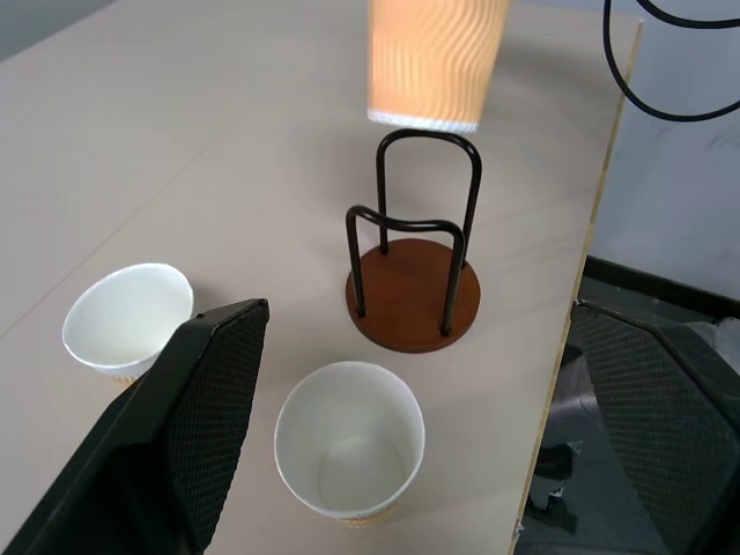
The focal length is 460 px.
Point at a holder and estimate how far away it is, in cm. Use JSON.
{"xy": [407, 272], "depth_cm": 36.8}
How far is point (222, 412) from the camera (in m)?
0.077
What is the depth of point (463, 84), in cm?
20.5
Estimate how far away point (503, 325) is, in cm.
34.2
